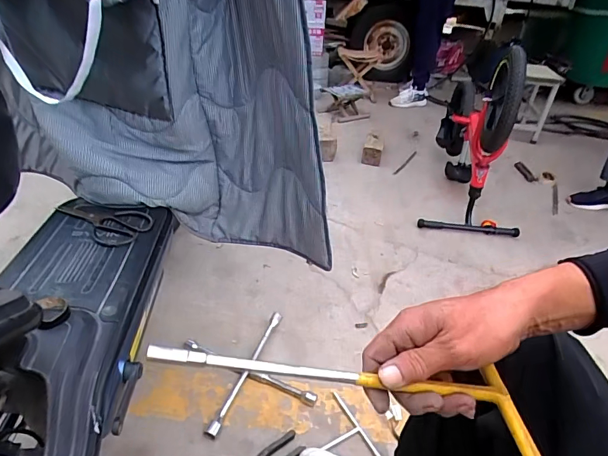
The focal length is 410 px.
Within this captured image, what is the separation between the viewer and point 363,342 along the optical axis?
3.641ft

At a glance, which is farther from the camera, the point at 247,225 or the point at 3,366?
the point at 247,225

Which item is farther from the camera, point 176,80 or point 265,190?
point 265,190

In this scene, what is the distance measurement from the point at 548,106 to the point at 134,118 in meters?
2.438

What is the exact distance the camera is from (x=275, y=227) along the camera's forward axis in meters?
0.965

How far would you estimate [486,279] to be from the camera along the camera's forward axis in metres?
1.381

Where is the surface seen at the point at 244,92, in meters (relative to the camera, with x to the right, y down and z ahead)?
(-0.121, -0.276, 0.841)

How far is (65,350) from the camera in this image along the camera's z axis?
0.565m

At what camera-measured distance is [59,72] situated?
2.286ft

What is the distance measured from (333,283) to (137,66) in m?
0.826

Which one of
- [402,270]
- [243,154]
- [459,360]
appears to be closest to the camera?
[459,360]

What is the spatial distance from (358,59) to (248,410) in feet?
7.625

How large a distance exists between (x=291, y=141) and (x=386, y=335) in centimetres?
56.2

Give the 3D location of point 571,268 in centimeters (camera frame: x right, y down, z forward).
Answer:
(22.3, 3.4, 34.3)

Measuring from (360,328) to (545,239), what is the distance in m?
0.941

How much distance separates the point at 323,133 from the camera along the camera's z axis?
187.9 cm

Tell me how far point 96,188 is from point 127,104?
0.200 metres

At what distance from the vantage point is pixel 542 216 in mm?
1684

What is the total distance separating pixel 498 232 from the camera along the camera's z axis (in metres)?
1.569

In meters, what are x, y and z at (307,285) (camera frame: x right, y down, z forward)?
(0.010, 0.172, 1.244)

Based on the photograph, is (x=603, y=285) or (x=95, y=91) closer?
(x=603, y=285)

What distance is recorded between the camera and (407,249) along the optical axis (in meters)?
1.456

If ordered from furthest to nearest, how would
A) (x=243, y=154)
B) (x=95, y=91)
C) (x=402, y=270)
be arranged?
(x=402, y=270) > (x=243, y=154) > (x=95, y=91)
